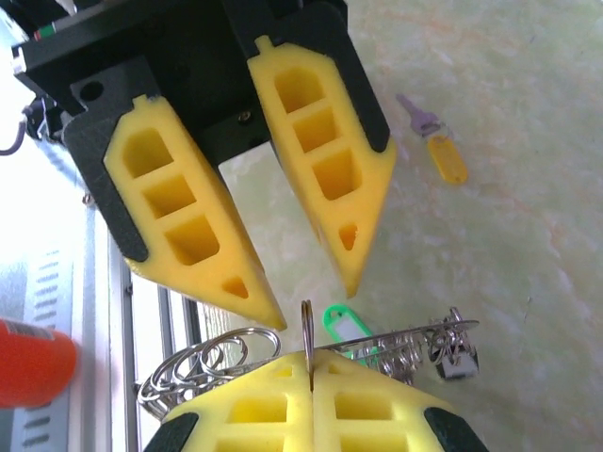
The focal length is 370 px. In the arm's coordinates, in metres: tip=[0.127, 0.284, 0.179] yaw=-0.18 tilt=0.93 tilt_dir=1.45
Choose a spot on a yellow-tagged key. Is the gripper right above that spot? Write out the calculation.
Yellow-tagged key: at (447, 157)
Spot straight below the gripper: (335, 402)
Gap right in the picture ≈ 0.105 m
Gap up in the picture ≈ 0.183 m
Picture right, in the arm's axes = (cos(yaw), sin(yaw)) = (cos(-0.18), sin(-0.18)) = (0.984, -0.179)
Picture up, in the arm's axes = (-sin(yaw), cos(yaw)) = (0.179, 0.984)
Move = gap right × picture right + gap up × picture up = 0.105 × (0.984, -0.179) + 0.183 × (0.179, 0.984) = (0.136, 0.161) m
New position = tip + move = (0.127, 0.284) + (0.136, 0.161) = (0.263, 0.445) m
Distance to move = √(0.136² + 0.161²) = 0.211 m
Lined up (within 0.02 m)? 0.211 ≥ 0.02, so no
